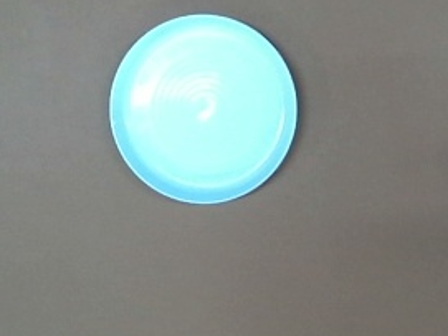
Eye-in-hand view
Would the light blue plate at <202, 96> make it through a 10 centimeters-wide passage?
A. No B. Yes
A. No
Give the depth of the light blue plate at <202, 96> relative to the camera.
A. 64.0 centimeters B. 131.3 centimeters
A. 64.0 centimeters
